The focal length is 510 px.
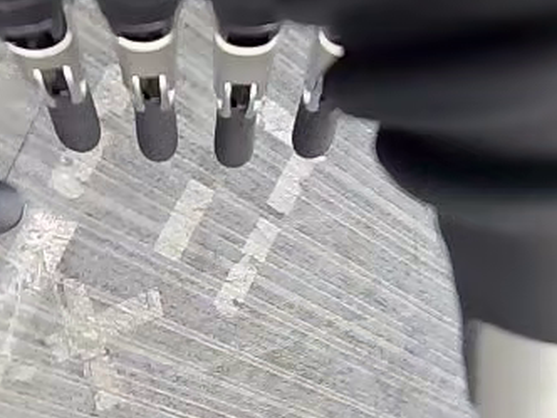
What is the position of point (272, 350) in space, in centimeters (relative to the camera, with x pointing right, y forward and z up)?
(-0.9, 76.6, -21.4)

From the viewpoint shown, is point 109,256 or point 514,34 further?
point 109,256

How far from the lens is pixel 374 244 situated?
33.18 inches

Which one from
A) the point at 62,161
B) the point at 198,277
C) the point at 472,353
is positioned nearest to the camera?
the point at 472,353

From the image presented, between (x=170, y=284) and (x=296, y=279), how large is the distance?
199mm

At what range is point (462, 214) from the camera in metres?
0.06

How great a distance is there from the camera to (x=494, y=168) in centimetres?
6.0

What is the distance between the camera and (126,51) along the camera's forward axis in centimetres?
13.3

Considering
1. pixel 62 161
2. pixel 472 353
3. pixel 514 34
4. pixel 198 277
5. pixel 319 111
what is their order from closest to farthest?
pixel 514 34, pixel 472 353, pixel 319 111, pixel 62 161, pixel 198 277

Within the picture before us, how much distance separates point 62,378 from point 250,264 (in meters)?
0.29

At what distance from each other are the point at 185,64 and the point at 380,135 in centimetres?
62.4

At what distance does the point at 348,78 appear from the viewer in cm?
6.3

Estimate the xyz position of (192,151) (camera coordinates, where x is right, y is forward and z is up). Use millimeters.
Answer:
(-115, 672, 76)

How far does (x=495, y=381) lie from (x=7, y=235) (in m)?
0.60

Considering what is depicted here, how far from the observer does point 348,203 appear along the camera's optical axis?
0.81 m

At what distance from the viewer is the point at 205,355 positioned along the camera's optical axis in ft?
2.33

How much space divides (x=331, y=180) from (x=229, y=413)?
0.38 metres

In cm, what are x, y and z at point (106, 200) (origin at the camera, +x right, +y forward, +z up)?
(-21.6, 62.2, 1.1)

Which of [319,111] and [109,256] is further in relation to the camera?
[109,256]

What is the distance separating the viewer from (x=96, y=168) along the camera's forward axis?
0.61 metres

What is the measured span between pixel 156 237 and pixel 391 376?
1.614 feet

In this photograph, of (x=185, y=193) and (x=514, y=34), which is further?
(x=185, y=193)

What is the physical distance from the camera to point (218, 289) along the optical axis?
71.2 centimetres
